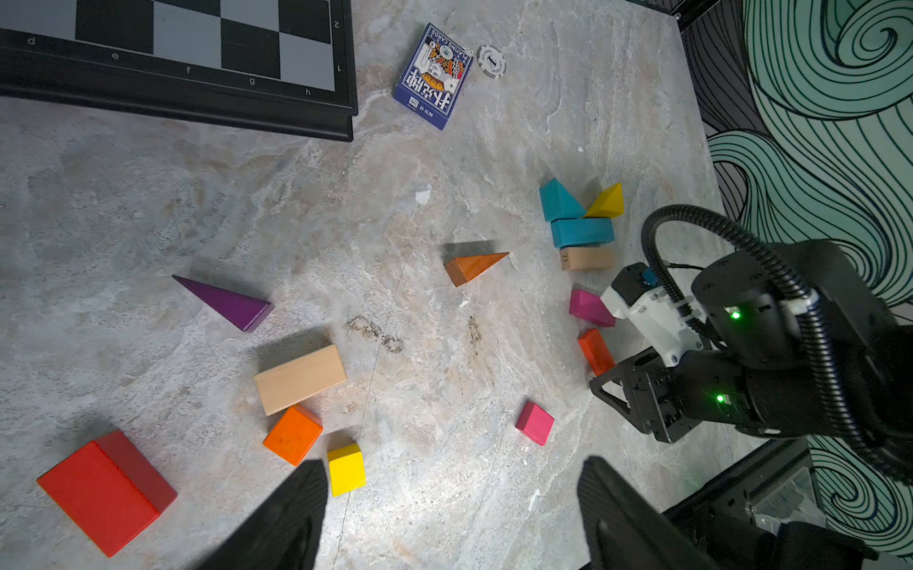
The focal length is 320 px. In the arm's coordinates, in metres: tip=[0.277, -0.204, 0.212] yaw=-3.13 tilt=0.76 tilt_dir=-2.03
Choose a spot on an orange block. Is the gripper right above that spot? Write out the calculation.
Orange block: pixel (296, 432)
Where the gripper would land: (360, 397)
Offset right in the image: about -0.047 m
Offset up in the image: about -0.018 m
Image right, in the arm's axes = (cos(yaw), sin(yaw)) = (cos(-3.13), sin(-3.13)) = (-1.000, -0.012)
Image up, in the arm's axes = (-sin(yaw), cos(yaw)) = (0.012, -1.000)
Move = offset right * image right + offset up * image up = -0.047 * (-1.000, -0.012) + (-0.018) * (0.012, -1.000) = (0.047, 0.019) m
Goal = tip + move = (0.277, -0.204) + (0.047, 0.019) = (0.324, -0.185) m
Distance to move = sqrt(0.047^2 + 0.019^2) = 0.051 m
Lined up (within 0.02 m)? 0.051 >= 0.02, so no
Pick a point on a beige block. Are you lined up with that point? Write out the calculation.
Beige block: pixel (299, 378)
Where the gripper would land: (360, 397)
Offset right in the image: about -0.048 m
Offset up in the image: about 0.018 m
Image right, in the arm's axes = (cos(yaw), sin(yaw)) = (cos(-3.13), sin(-3.13)) = (-1.000, -0.012)
Image up, in the arm's axes = (-sin(yaw), cos(yaw)) = (0.012, -1.000)
Move = offset right * image right + offset up * image up = -0.048 * (-1.000, -0.012) + 0.018 * (0.012, -1.000) = (0.048, -0.017) m
Goal = tip + move = (0.277, -0.204) + (0.048, -0.017) = (0.325, -0.221) m
Distance to move = sqrt(0.048^2 + (-0.017)^2) = 0.051 m
Lined up (within 0.02 m)? 0.051 >= 0.02, so no
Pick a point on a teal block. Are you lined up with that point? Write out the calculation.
Teal block: pixel (559, 204)
Where the gripper would land: (360, 397)
Offset right in the image: about 0.209 m
Offset up in the image: about 0.190 m
Image right, in the arm's axes = (cos(yaw), sin(yaw)) = (cos(-3.13), sin(-3.13)) = (-1.000, -0.012)
Image up, in the arm's axes = (-sin(yaw), cos(yaw)) = (0.012, -1.000)
Move = offset right * image right + offset up * image up = 0.209 * (-1.000, -0.012) + 0.190 * (0.012, -1.000) = (-0.207, -0.193) m
Goal = tip + move = (0.277, -0.204) + (-0.207, -0.193) = (0.070, -0.397) m
Distance to move = sqrt((-0.207)^2 + (-0.193)^2) = 0.283 m
Lined up (within 0.02 m)? 0.283 >= 0.02, so no
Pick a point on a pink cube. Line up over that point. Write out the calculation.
Pink cube: pixel (534, 422)
Where the gripper would land: (360, 397)
Offset right in the image: about 0.172 m
Offset up in the image: about -0.031 m
Image right, in the arm's axes = (cos(yaw), sin(yaw)) = (cos(-3.13), sin(-3.13)) = (-1.000, -0.012)
Image up, in the arm's axes = (-sin(yaw), cos(yaw)) = (0.012, -1.000)
Move = offset right * image right + offset up * image up = 0.172 * (-1.000, -0.012) + (-0.031) * (0.012, -1.000) = (-0.172, 0.029) m
Goal = tip + move = (0.277, -0.204) + (-0.172, 0.029) = (0.105, -0.175) m
Distance to move = sqrt((-0.172)^2 + 0.029^2) = 0.174 m
Lined up to begin with (within 0.02 m)? 0.174 >= 0.02, so no
